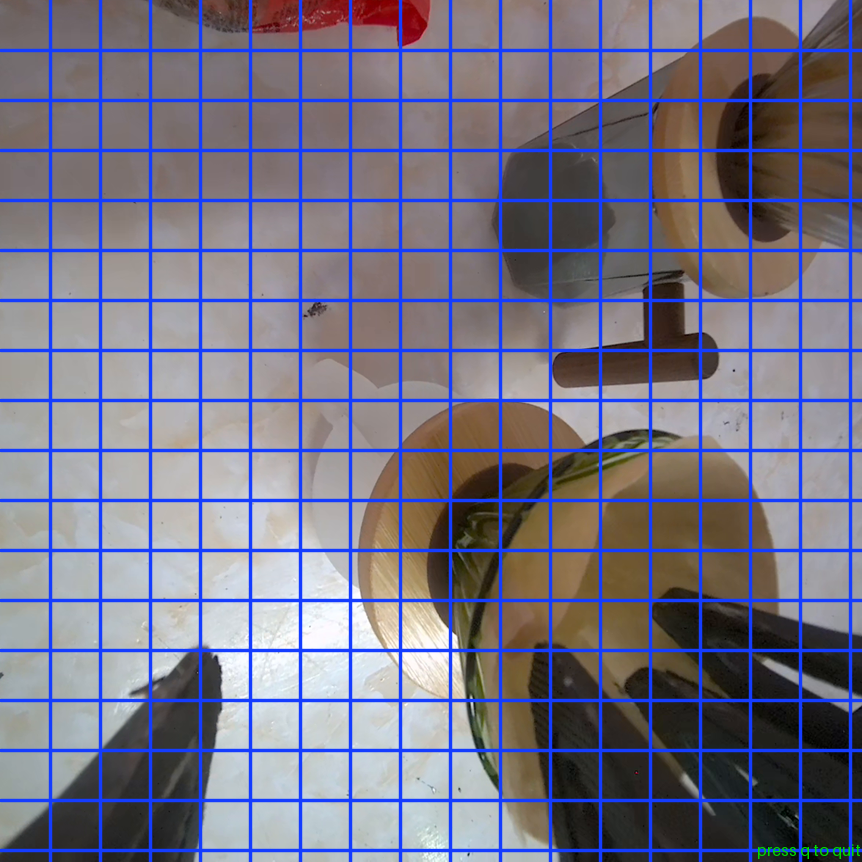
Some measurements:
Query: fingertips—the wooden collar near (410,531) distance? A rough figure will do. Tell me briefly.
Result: 7 cm, roughly.
